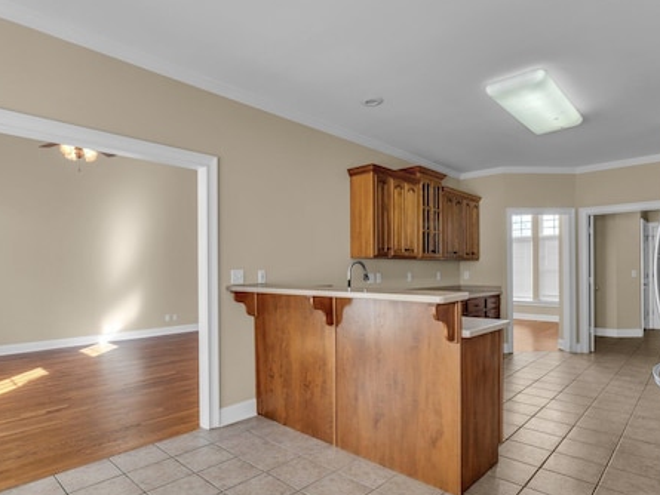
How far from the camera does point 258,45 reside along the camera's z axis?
2.85 metres

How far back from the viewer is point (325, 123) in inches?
167

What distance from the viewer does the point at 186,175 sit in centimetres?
791

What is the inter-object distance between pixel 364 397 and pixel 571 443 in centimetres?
155

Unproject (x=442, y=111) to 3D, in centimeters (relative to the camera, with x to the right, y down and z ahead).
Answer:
(106, -127, 406)

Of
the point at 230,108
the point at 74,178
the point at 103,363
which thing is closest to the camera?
the point at 230,108

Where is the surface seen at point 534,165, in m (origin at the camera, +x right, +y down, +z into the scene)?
(2.89, -1.15, 6.06)

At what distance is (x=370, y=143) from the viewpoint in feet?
15.9

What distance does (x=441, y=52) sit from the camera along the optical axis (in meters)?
2.94

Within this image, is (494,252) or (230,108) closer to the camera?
(230,108)

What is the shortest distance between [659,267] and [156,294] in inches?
285

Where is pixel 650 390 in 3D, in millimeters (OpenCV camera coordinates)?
(3174, 1428, 4122)

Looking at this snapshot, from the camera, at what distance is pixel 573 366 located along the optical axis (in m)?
5.11

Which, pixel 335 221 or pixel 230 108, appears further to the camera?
pixel 335 221

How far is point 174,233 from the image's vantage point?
7.82 metres

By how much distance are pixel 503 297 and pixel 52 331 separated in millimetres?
6671

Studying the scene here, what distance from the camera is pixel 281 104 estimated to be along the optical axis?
3793mm

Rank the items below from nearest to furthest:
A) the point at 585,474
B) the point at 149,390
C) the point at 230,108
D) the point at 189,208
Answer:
the point at 585,474 → the point at 230,108 → the point at 149,390 → the point at 189,208

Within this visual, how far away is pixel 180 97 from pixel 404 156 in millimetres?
3057

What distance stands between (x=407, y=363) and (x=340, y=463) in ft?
2.62

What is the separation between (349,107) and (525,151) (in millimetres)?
2704

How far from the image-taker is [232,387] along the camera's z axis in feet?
10.9
